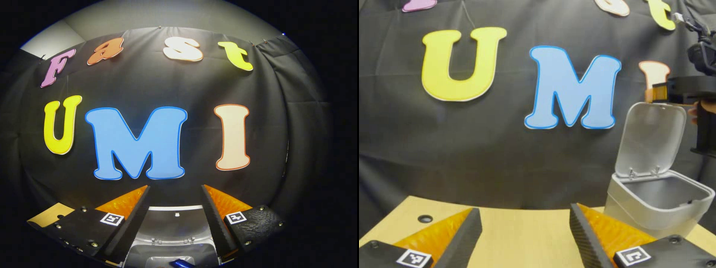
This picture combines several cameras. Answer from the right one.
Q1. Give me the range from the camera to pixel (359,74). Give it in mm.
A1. Approx. 518 millimetres

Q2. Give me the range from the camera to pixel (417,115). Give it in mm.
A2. Approx. 597 millimetres

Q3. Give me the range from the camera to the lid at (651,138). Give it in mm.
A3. Approx. 424 millimetres

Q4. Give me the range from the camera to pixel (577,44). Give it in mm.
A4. Approx. 615 millimetres

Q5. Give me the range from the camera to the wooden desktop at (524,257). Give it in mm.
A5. Approx. 435 millimetres

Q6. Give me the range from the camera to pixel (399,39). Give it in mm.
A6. Approx. 528 millimetres

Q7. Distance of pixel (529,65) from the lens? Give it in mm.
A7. Approx. 615 millimetres

